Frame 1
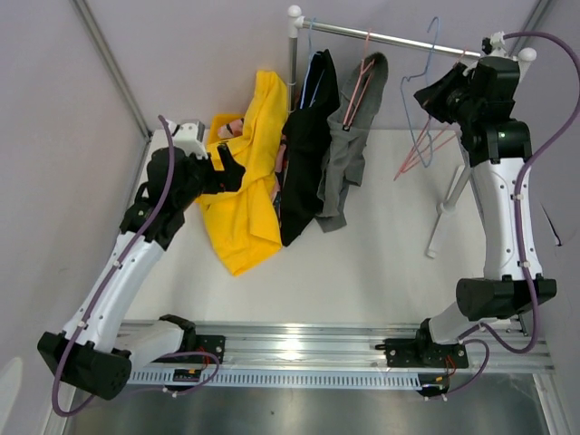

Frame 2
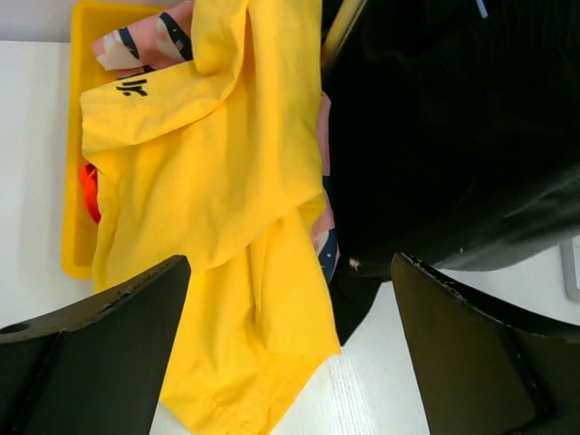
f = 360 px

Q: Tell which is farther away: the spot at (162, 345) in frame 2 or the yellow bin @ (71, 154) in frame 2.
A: The yellow bin @ (71, 154) in frame 2.
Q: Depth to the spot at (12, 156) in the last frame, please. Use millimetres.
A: 409 mm.
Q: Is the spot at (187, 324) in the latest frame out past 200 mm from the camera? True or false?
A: True.
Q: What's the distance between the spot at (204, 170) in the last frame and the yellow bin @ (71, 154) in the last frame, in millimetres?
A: 166 mm.
